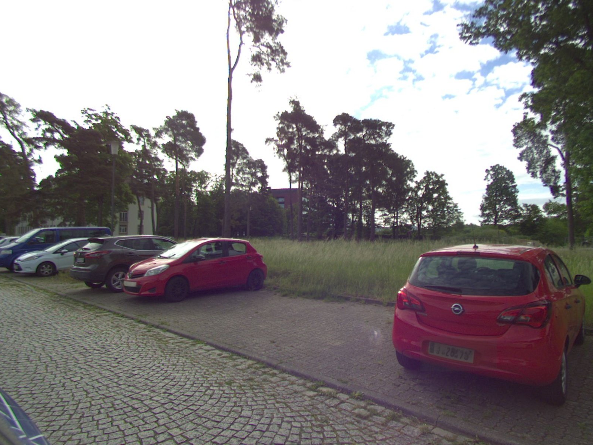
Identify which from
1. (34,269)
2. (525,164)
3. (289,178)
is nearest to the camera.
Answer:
(34,269)

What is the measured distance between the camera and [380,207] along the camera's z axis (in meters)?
61.2

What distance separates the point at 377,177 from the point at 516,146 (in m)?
18.0

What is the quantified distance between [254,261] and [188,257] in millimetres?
2049

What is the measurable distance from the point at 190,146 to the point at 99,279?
130 ft

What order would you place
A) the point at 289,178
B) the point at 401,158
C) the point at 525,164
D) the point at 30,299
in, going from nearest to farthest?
the point at 30,299, the point at 525,164, the point at 401,158, the point at 289,178

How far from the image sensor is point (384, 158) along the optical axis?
166 ft

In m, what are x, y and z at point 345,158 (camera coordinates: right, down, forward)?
(7.67, -9.67, 57.55)

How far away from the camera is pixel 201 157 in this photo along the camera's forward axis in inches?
2001

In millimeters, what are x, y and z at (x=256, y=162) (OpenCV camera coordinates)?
(-8523, -12341, 78930)

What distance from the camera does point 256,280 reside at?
10620mm

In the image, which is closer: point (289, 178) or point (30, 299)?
point (30, 299)

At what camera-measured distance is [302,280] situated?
10653mm

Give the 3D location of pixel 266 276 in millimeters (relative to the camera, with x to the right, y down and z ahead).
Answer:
(-894, 1554, 10958)

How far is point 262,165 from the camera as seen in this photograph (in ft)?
260

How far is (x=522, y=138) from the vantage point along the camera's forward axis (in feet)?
139

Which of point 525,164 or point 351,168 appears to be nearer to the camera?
point 525,164

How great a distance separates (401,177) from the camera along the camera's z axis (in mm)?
53911

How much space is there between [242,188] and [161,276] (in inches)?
2761

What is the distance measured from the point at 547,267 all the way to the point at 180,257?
755cm

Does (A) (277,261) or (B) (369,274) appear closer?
(B) (369,274)

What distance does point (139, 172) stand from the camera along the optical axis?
3051 inches

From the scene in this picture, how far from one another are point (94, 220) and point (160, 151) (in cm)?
2324
